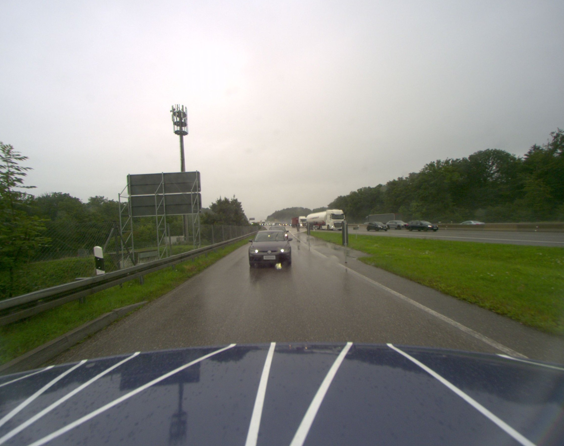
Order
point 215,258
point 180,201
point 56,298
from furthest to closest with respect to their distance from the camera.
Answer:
point 180,201, point 215,258, point 56,298

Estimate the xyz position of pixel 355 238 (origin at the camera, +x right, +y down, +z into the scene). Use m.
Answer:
(7.36, 1.56, 23.28)

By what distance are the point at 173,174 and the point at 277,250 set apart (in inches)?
349

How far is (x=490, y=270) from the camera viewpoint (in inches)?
291

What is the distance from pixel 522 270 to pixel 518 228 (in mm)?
28905

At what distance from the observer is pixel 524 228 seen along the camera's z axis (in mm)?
26923

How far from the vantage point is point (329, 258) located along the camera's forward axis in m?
11.5

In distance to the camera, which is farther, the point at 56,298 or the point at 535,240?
the point at 535,240

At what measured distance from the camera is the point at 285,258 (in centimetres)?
909

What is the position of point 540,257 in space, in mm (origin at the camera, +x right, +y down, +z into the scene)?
(9975, 1355, 9137)

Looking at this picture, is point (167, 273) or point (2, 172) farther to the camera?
point (167, 273)

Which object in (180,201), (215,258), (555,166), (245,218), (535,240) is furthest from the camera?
(555,166)

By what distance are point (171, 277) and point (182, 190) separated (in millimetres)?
7678

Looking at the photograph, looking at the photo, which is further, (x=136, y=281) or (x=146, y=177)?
(x=146, y=177)

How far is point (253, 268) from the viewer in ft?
30.4

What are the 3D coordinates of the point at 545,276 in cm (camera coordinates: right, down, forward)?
(722, 146, 648)

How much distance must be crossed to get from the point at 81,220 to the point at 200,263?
89.2 m

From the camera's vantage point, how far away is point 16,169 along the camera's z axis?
3.03m

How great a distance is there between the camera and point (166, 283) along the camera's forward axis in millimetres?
6700

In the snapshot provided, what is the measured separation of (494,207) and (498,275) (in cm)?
9418

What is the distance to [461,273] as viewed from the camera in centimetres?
682

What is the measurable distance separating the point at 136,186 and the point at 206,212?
21795 mm

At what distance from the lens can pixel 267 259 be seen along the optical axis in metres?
8.50
